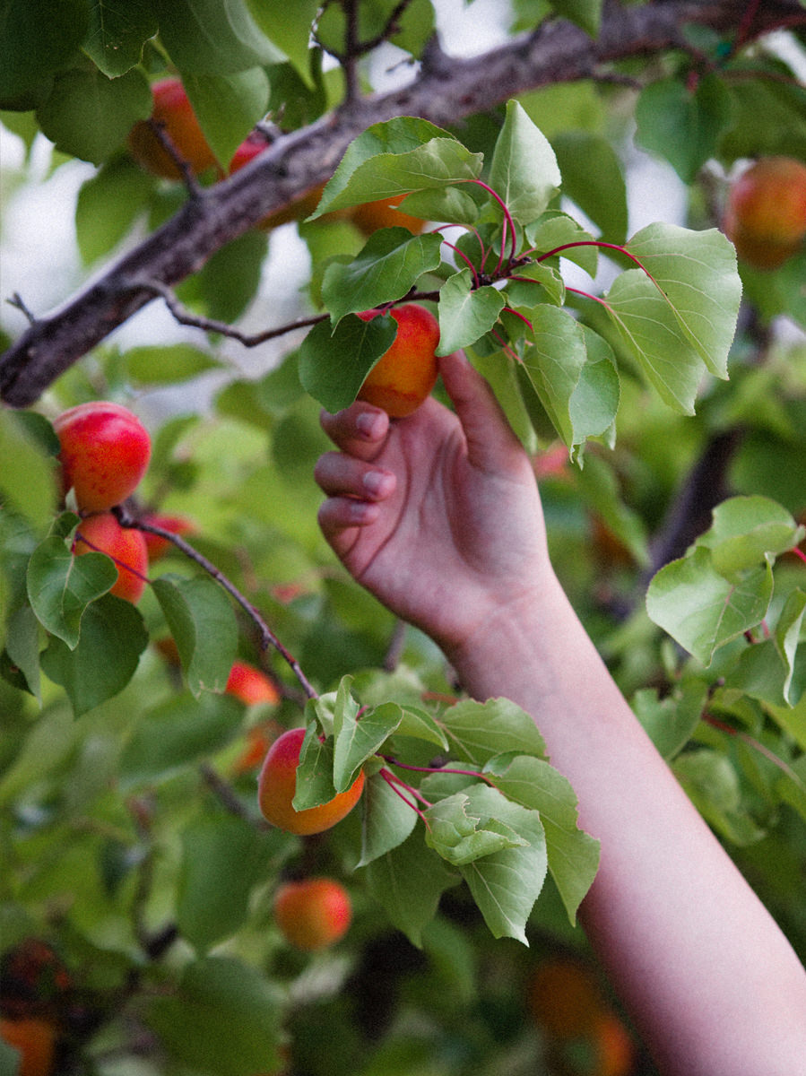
**Question:** Checking: how far is the green leaf at (398, 163) from the ripe apricot at (403, 361)?
1: 117 mm
2: 184 mm
3: 452 mm
4: 288 mm
**Answer:** 1: 117 mm

**Question:** Compute the depth of the ripe apricot at (403, 361) in camera coordinates.
1: 1159 mm
2: 639 mm
**Answer:** 2: 639 mm

**Question:** whats closer to the camera the spot at pixel (564, 694) or the green leaf at (398, 163)
1: the green leaf at (398, 163)
2: the spot at pixel (564, 694)
**Answer:** 1: the green leaf at (398, 163)

**Question:** Calculate the distance from the spot at pixel (234, 8) to the spot at pixel (496, 520).
1: 267 mm
2: 105 mm
3: 66 mm
4: 168 mm
**Answer:** 1: 267 mm

